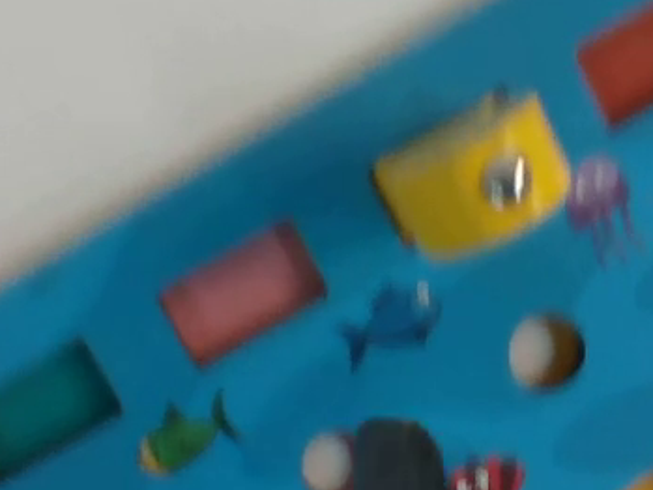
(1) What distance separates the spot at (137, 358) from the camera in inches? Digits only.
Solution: 7
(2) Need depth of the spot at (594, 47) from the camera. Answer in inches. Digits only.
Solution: 7
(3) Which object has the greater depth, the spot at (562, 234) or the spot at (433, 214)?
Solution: spot at (562, 234)
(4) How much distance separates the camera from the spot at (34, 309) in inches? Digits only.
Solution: 7
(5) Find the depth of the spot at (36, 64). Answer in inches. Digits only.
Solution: 8
